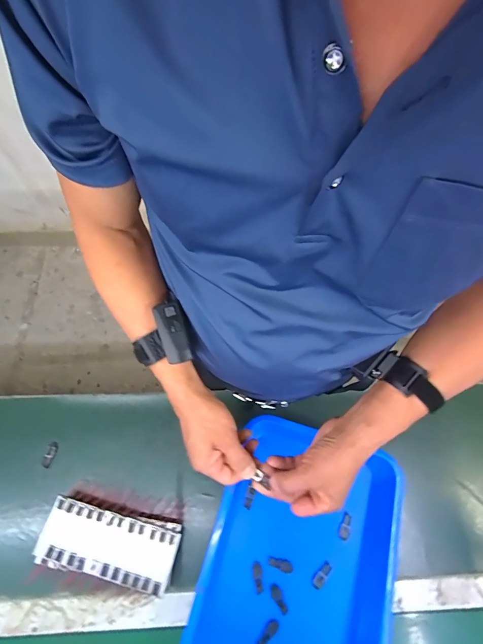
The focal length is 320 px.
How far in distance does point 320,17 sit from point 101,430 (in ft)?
2.008

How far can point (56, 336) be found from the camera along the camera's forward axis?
1411mm

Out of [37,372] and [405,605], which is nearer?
[405,605]

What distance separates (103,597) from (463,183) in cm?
64.9

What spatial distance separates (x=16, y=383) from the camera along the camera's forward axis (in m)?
1.346

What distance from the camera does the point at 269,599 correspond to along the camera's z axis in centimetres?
48.2

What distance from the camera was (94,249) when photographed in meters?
0.357

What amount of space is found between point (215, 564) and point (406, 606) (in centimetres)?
29.4

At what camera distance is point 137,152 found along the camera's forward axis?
0.678 feet

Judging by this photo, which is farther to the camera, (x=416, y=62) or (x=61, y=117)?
(x=61, y=117)

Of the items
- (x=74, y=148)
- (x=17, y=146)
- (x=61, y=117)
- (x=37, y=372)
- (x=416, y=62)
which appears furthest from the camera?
(x=37, y=372)

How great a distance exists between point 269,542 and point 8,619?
0.391 m

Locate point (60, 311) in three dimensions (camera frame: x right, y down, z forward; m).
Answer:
(-0.812, -0.047, 1.448)

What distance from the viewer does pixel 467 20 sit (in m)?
0.124

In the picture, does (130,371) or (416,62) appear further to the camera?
(130,371)

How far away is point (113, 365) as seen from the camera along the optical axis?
1369 millimetres

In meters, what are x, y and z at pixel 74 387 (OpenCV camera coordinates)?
(-0.680, 0.265, 1.315)

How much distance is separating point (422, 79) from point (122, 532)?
1.974ft

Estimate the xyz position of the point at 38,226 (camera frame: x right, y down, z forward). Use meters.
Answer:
(-1.013, -0.474, 1.611)

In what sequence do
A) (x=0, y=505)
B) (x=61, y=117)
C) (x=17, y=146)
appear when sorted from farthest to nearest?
(x=17, y=146) > (x=0, y=505) > (x=61, y=117)

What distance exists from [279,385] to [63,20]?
33.1 cm

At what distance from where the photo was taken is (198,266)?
30.1 cm

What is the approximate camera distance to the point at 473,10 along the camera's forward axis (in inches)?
4.80
